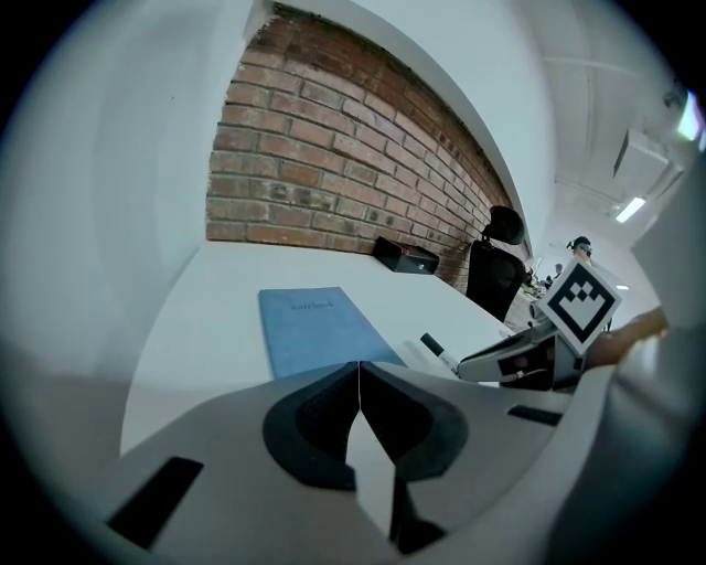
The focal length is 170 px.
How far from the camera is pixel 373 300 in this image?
341 millimetres

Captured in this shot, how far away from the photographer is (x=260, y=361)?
0.508 ft

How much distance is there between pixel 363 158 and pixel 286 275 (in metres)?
0.417

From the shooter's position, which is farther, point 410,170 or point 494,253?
point 494,253

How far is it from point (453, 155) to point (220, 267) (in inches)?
37.31

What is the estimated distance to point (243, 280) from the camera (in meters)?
0.264

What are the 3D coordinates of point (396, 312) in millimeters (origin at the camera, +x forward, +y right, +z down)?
(326, 82, 66)

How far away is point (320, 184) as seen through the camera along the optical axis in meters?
0.432

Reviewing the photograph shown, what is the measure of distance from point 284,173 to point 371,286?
370 millimetres

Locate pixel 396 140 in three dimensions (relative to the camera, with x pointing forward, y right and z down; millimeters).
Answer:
(455, 137, -469)

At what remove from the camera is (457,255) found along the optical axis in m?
0.988

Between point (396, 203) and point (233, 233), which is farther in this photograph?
point (396, 203)

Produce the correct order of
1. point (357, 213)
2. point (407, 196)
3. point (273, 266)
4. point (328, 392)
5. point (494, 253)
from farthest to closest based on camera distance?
point (494, 253) → point (407, 196) → point (357, 213) → point (273, 266) → point (328, 392)

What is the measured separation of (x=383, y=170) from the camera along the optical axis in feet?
1.618

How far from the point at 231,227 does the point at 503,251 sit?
1.113 metres

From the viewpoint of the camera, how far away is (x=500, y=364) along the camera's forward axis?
5.14 inches

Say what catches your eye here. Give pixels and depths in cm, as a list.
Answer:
- blue notebook [313, 329]: 21.3 cm

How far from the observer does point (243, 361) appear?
146mm
